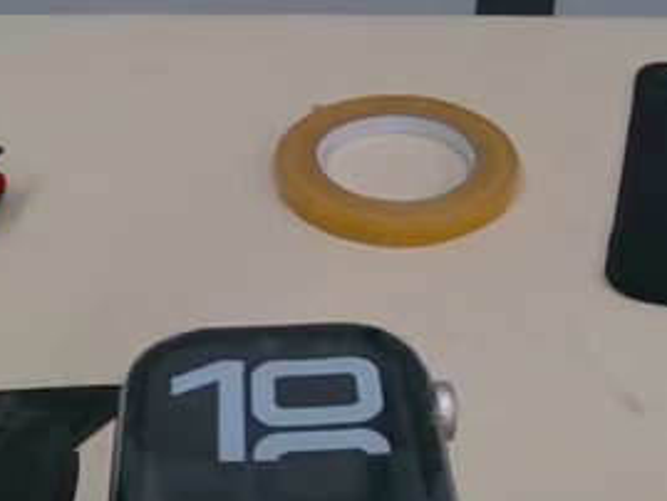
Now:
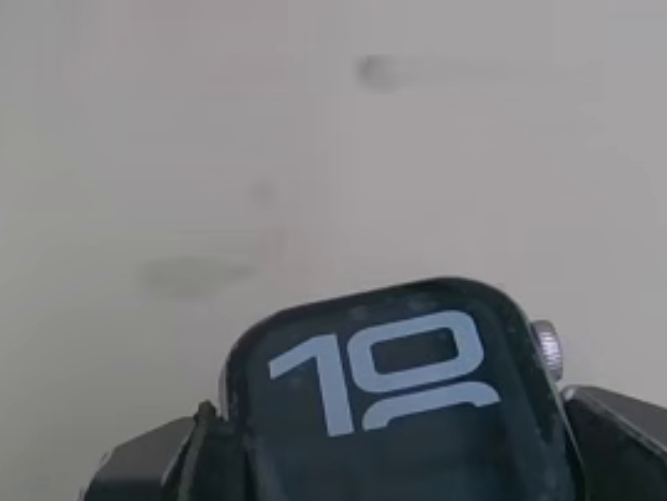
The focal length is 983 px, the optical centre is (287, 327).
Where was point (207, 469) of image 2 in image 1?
on the gripper
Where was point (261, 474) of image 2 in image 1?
on the gripper
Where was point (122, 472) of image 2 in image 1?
on the gripper
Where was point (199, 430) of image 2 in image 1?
on the gripper
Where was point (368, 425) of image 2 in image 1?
moved
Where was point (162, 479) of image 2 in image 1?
on the gripper
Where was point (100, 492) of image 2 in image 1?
on the gripper
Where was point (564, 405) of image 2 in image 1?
on the gripper
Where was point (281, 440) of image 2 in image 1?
on the gripper
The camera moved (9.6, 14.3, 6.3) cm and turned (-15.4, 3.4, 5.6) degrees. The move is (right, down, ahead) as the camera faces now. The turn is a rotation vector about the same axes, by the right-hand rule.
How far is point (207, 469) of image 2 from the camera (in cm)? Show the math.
Same point in image 1: it moves with the camera, so can't triangulate
Estimated depth ≈ 8.3 cm
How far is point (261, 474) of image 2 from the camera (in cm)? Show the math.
Same point in image 1: it moves with the camera, so can't triangulate
Estimated depth ≈ 9.4 cm
